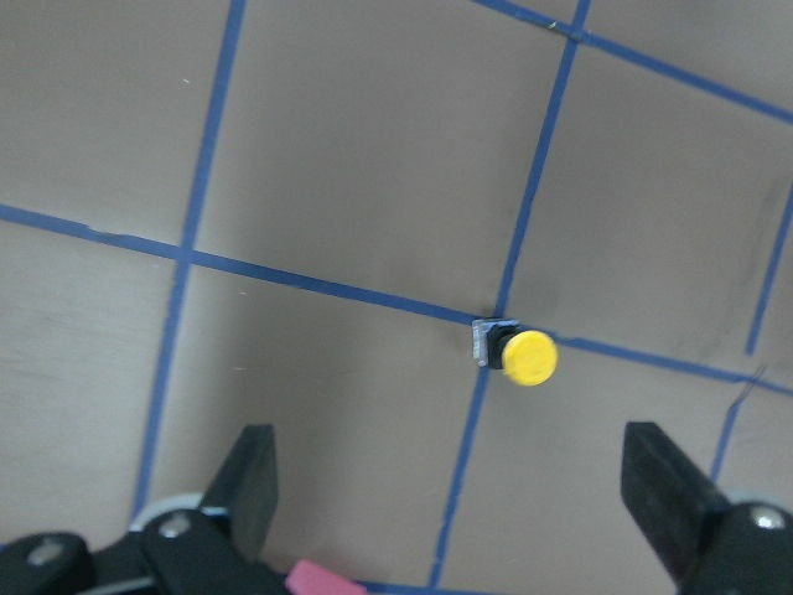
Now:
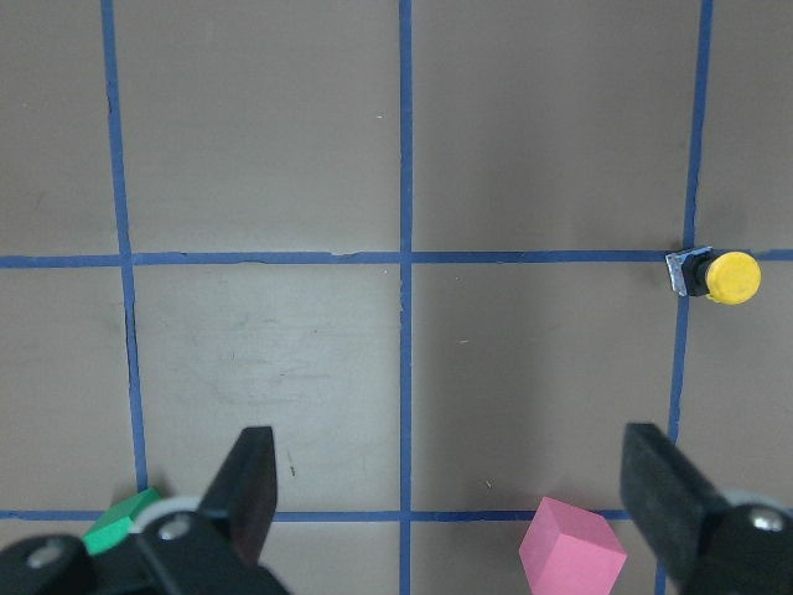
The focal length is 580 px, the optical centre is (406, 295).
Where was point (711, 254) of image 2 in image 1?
[516, 329]
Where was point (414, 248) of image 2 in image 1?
[197, 246]
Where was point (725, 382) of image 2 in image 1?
[507, 464]
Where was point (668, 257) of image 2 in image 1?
[476, 322]
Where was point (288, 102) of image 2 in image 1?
[75, 32]
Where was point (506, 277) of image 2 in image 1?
[300, 304]
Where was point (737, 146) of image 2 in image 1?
[565, 225]
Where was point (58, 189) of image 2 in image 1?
out of view
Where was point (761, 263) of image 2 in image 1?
[561, 348]
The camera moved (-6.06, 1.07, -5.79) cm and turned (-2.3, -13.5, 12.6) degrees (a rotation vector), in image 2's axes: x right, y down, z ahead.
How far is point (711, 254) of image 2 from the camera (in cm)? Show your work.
In image 1: (516, 329)
Lens distortion: small
Corrected for the turn = (516, 329) rotated by (2.3, 13.5, -12.6) degrees = (669, 265)
Shift in x = 669 - 711 = -42 px
Pixels from centre = 669 - 406 = 263 px
Depth = (focal length · move right - pixels from centre · move ahead) / shift = (580 · (-6.06) - 263 · (-5.79)) / (-42) = (-3514.8 - (-1522.77)) / (-42) = -1992.03 / (-42) = 47.4 cm
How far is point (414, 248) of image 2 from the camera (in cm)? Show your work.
In image 1: (197, 246)
Lens distortion: small
Corrected for the turn = (197, 246) rotated by (2.3, 13.5, -12.6) degrees = (333, 256)
Shift in x = 333 - 414 = -81 px
Pixels from centre = 333 - 406 = -73 px
Depth = (focal length · move right - pixels from centre · move ahead) / shift = (580 · (-6.06) - (-73) · (-5.79)) / (-81) = (-3514.8 - 422.67) / (-81) = -3937.47 / (-81) = 48.6 cm
